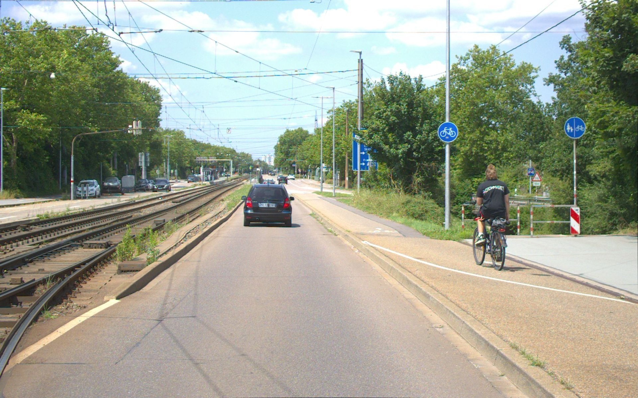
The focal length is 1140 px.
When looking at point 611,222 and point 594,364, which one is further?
point 611,222

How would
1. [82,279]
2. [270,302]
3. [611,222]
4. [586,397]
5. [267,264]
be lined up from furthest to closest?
[611,222] → [267,264] → [82,279] → [270,302] → [586,397]

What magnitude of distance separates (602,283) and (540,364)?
9.34 metres

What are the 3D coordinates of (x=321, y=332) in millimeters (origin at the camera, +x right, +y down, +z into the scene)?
(48, 1382, 11484)

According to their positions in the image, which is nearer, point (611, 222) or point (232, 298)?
point (232, 298)

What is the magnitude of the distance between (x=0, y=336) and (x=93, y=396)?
3.60 m

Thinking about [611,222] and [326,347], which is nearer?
[326,347]

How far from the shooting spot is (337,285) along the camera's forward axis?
56.8ft

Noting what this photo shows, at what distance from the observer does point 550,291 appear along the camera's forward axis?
1552cm

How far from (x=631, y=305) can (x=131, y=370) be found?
24.6ft

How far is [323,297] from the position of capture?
1542 cm

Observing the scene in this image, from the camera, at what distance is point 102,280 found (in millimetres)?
18083

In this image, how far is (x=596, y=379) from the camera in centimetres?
818

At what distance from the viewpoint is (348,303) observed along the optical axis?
47.5ft

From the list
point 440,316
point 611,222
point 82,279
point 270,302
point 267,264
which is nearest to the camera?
point 440,316

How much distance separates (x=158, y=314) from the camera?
13005mm

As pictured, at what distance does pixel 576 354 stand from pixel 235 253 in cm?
1571

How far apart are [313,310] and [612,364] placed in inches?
203

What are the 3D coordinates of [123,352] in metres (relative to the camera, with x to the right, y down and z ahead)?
(-1.70, 1.38, 10.00)

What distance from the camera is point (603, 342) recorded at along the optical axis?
10.3 m

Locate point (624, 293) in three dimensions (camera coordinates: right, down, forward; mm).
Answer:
(4342, 1384, 16083)

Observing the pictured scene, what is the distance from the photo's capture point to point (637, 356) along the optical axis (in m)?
9.58

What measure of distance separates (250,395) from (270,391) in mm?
151
